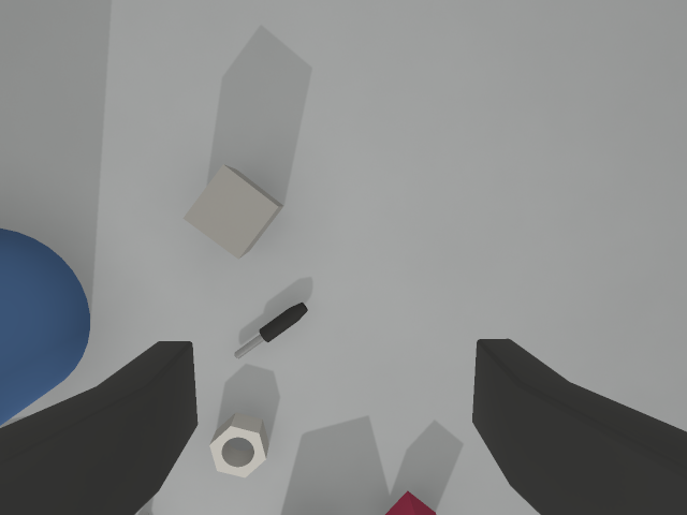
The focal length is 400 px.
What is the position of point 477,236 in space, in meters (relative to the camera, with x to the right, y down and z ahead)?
(0.070, -0.011, 0.212)

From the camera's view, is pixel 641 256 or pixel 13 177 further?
pixel 641 256

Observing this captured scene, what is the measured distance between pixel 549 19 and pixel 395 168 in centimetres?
10.4

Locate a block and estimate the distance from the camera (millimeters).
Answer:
[233, 211], 174 millimeters

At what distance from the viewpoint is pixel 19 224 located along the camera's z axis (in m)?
0.196

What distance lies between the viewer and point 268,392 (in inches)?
8.52

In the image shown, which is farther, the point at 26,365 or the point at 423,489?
the point at 423,489

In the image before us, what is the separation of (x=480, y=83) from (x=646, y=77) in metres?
0.087

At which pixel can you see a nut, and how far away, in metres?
(236, 457), 0.214 metres

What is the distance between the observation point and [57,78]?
0.618 ft

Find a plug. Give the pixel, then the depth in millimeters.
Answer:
[275, 327], 203 millimeters

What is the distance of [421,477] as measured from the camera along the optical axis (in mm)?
229

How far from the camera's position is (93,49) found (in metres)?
0.188

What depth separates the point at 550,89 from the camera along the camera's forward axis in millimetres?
203

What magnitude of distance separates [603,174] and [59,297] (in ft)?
0.901

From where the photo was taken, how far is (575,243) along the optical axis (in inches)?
8.48

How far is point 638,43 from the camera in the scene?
0.203 m

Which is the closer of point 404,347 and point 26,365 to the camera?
point 26,365

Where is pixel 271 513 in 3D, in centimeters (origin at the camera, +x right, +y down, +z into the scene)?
(-4.1, 14.4, 22.6)

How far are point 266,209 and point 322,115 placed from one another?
5.9 cm
